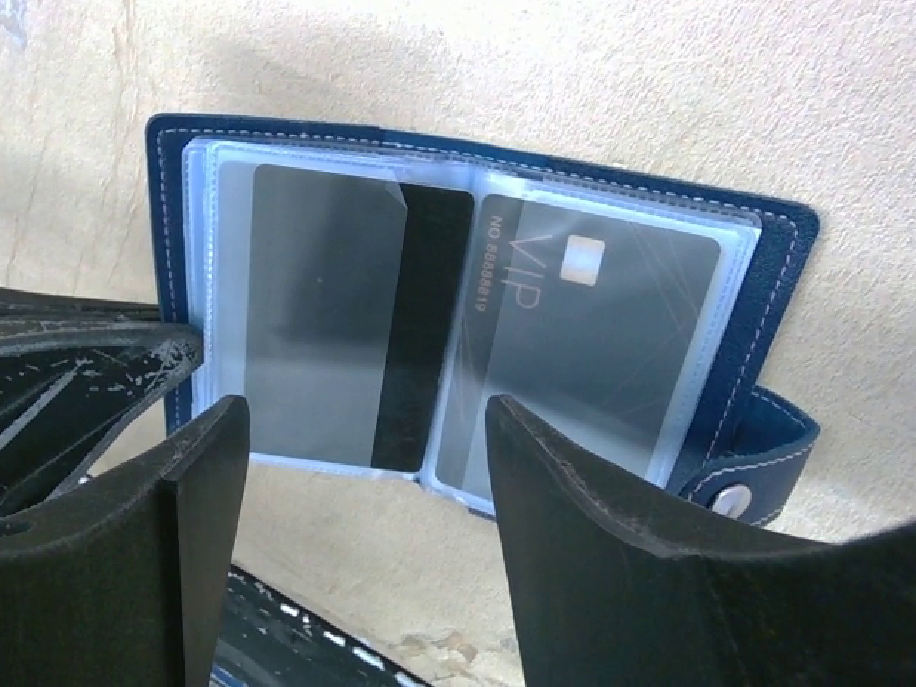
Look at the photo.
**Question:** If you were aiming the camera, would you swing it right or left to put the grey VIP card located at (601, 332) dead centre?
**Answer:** right

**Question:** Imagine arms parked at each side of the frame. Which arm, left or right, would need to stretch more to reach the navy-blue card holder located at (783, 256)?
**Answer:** left

